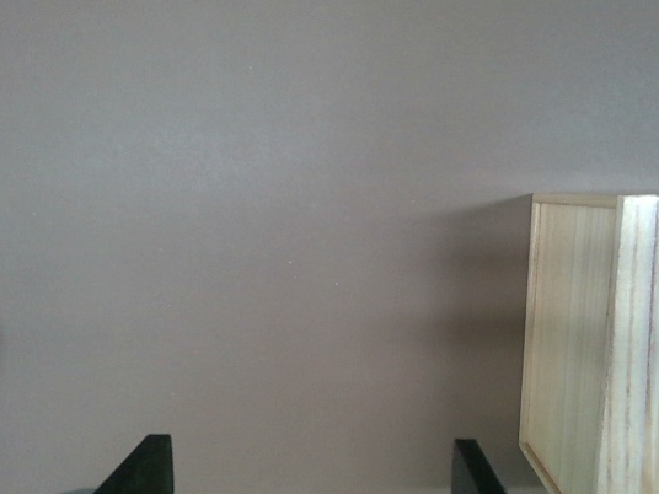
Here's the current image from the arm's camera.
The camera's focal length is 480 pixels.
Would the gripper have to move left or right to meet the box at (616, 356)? right
